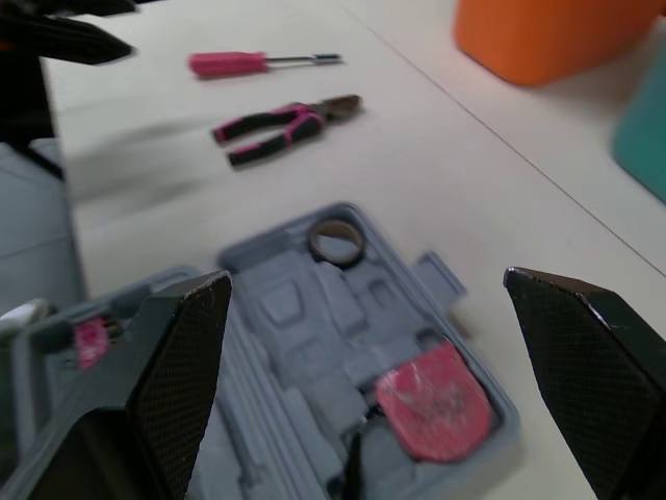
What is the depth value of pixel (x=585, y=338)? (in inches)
It's 2.8 inches away.
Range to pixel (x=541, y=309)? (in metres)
It's 0.086 metres away.
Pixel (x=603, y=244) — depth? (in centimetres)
About 33.8 centimetres.
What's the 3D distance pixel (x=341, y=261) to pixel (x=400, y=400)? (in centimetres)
Roughly 10.7 centimetres.
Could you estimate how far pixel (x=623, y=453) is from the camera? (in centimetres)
Estimated at 6.2 centimetres.
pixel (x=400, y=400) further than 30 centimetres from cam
No
